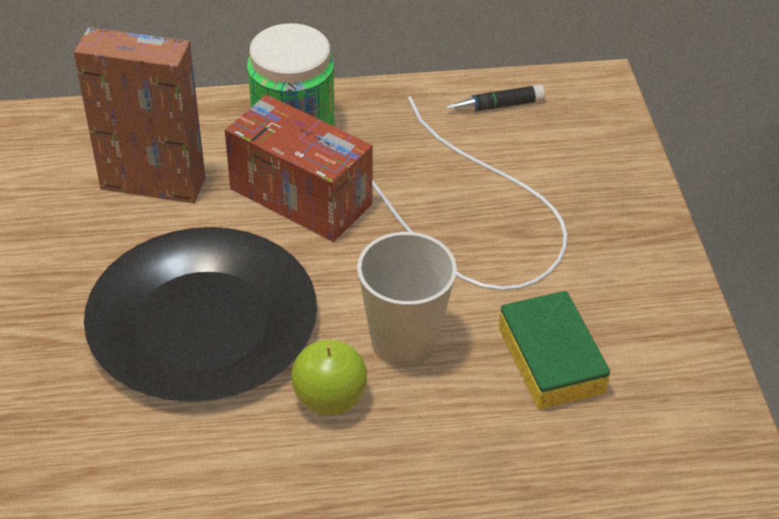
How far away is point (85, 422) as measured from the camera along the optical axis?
3.481ft

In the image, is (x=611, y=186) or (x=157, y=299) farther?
(x=611, y=186)

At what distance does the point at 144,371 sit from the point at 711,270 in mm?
508

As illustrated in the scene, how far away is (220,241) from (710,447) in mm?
458

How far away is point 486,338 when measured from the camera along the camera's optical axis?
3.703 ft

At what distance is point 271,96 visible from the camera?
123.2cm

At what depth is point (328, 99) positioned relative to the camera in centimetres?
125.7

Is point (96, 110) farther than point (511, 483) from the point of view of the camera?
Yes

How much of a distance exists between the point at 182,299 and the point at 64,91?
1.665 metres

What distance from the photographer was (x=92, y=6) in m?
2.895

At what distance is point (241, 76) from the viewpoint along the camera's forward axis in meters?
2.738

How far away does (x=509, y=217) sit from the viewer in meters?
1.230

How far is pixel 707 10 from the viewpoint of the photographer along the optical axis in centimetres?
292.6

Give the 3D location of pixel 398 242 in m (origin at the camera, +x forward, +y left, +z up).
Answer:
(1.087, -0.008, 0.014)

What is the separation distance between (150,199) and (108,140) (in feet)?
0.239

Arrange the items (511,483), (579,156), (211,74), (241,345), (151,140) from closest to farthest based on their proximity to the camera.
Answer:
(511,483) < (241,345) < (151,140) < (579,156) < (211,74)

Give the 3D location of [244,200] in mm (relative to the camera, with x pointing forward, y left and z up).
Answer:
(1239, 136, 55)
